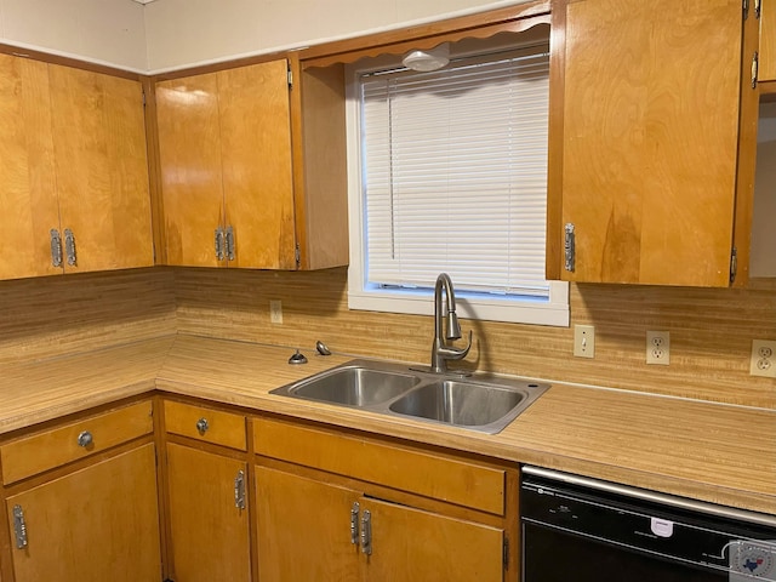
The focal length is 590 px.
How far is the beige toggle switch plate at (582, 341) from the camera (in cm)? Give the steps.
Endpoints: (584, 324), (583, 357)
True size: about 11.1 cm
Apparent size = sqrt((584 - 583)^2 + (357 - 324)^2) = 33 px
Depth = focal length * true size / apparent size = 590 * 11.1 / 33 = 198.5 cm
